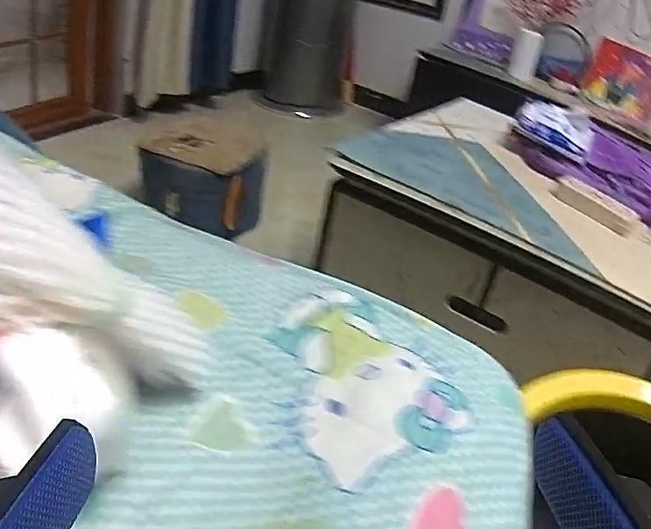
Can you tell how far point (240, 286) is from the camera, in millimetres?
304
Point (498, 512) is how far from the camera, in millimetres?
203
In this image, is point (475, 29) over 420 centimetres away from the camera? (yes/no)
No.
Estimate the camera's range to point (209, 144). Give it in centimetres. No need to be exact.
130
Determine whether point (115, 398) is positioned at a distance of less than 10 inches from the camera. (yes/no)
Yes.
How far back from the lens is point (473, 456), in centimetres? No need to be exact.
22
